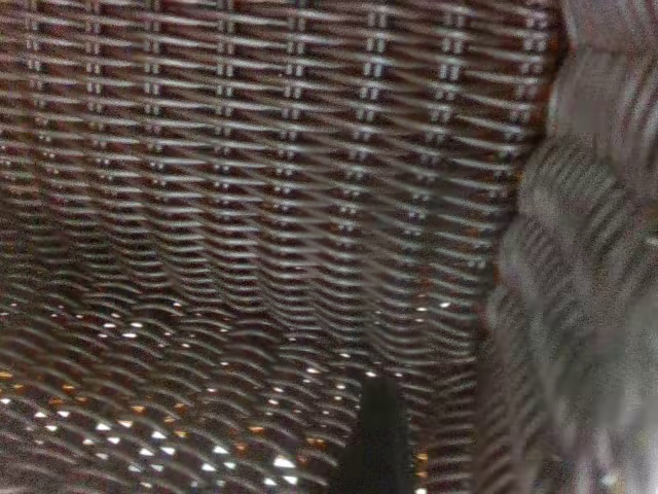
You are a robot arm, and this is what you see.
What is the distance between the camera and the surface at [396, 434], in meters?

0.100 m

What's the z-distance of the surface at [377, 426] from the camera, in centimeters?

10.1 cm

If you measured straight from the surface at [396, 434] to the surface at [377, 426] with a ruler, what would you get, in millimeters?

3 mm

